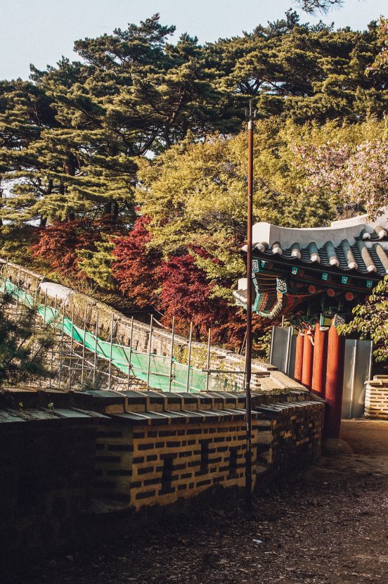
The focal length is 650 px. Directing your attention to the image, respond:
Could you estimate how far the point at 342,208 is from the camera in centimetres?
1997

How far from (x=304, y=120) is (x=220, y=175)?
8.29 meters

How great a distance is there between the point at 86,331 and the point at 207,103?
15.1 m

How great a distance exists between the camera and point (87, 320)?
2744 centimetres

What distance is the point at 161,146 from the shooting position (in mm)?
34272

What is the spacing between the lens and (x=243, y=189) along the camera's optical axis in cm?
2308

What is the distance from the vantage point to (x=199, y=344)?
73.5 feet

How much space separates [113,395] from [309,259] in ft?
25.6

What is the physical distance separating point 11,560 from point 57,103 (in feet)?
119

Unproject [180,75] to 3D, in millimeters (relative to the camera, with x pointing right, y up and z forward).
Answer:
(-631, 10553, 31694)

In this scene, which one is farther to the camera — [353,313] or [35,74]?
[35,74]

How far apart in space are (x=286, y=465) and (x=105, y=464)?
178 inches

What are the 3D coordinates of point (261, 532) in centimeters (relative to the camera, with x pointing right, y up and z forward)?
(64, -225, 602)

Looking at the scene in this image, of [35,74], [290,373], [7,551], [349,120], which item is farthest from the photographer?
[35,74]

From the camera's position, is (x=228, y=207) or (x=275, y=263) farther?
(x=228, y=207)

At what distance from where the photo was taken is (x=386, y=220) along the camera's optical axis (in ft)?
47.4

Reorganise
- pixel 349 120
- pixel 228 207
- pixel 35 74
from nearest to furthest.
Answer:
pixel 228 207 → pixel 349 120 → pixel 35 74

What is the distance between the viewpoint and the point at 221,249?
22.3 metres

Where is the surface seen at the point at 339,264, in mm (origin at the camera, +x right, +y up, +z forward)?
(2858, 530, 12588)

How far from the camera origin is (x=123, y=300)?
30822mm

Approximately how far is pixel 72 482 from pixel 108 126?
32046mm

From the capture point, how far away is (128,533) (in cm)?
500

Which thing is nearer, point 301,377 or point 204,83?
point 301,377
